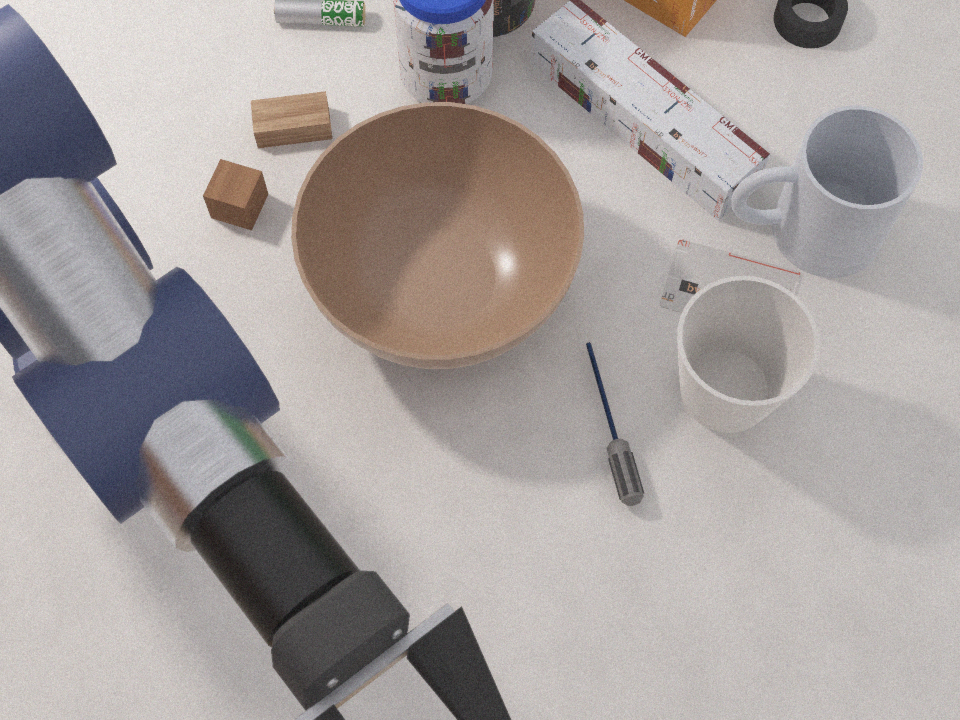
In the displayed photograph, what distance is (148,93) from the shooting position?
3.206 ft

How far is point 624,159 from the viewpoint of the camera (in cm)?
95.5

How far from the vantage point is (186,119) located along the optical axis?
0.968m

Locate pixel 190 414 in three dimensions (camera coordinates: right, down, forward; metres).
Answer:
(-0.128, 0.024, 0.600)

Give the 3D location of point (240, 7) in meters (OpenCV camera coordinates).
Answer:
(-0.178, -0.263, 1.007)

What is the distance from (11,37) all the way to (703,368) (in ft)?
1.600

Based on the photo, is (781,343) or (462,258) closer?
(781,343)

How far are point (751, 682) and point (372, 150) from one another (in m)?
0.416

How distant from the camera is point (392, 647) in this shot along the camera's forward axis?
1.929 feet

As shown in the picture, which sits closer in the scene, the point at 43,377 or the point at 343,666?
the point at 343,666

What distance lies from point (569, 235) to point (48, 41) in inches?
16.70

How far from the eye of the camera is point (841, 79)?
3.219 ft

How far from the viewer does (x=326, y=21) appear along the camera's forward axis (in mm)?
989

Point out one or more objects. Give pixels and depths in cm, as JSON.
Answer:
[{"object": "battery", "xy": [320, 12], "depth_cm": 98.5}, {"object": "bowl", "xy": [437, 234], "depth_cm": 92.7}]

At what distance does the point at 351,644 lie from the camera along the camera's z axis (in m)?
0.564

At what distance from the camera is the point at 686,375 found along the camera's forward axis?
2.677 ft

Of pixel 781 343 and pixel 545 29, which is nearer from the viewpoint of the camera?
pixel 781 343

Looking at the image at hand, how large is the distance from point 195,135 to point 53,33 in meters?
0.143
